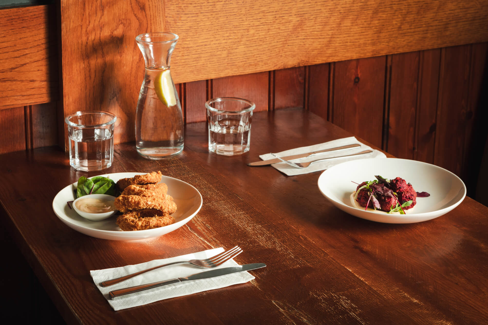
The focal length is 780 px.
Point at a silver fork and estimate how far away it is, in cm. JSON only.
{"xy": [195, 262], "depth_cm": 99.9}
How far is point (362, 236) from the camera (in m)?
1.088
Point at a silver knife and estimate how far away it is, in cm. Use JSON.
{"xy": [189, 277], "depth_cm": 97.2}
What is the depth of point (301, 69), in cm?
166.9
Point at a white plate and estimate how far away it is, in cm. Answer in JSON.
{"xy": [110, 226], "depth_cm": 107.8}
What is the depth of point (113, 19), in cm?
132.5
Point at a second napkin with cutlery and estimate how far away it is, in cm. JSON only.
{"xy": [166, 275], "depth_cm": 98.3}
